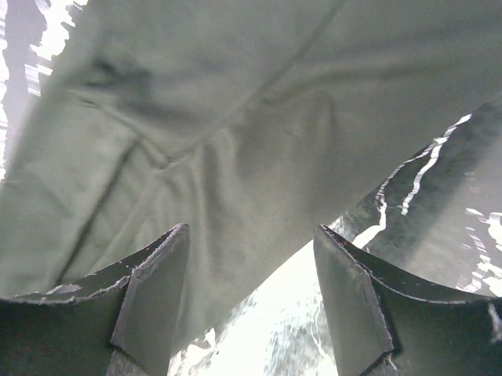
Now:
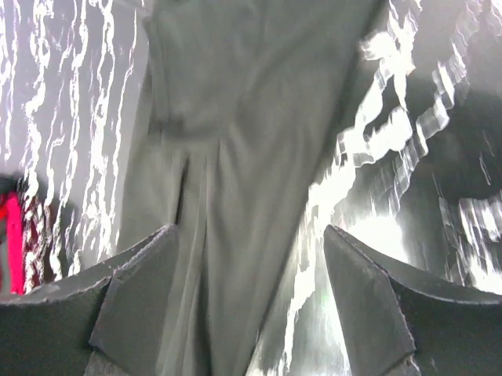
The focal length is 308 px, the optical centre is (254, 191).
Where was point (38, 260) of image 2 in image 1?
out of view
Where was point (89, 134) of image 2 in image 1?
out of view
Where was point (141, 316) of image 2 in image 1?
on the gripper
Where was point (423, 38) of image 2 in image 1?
out of view
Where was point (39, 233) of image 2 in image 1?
out of view
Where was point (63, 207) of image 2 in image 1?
out of view
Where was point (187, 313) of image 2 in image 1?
hidden
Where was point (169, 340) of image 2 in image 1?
hidden
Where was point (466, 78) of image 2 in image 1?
out of view
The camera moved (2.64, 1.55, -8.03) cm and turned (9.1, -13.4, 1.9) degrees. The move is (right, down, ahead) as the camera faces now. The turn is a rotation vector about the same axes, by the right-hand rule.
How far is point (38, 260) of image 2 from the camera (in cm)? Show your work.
In image 1: out of view, so can't triangulate
Depth by eye ≈ 53.4 cm
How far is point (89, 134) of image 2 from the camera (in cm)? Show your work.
In image 1: out of view, so can't triangulate
Depth by eye ≈ 41.8 cm
